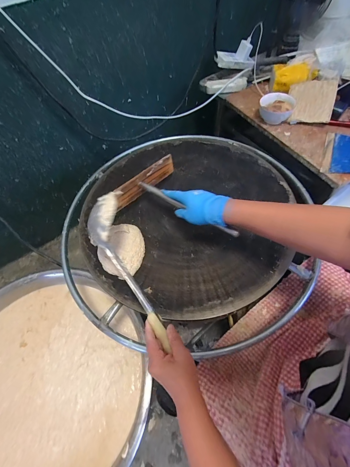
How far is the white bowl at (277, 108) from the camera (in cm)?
82.2
